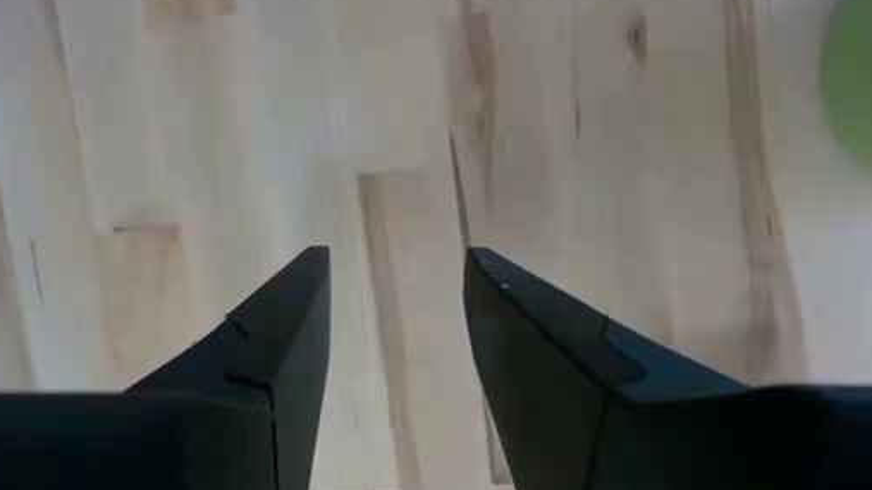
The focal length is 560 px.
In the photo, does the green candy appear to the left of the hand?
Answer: no
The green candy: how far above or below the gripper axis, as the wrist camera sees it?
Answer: up by 0.033 metres
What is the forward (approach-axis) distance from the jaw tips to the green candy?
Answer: 0.110 metres
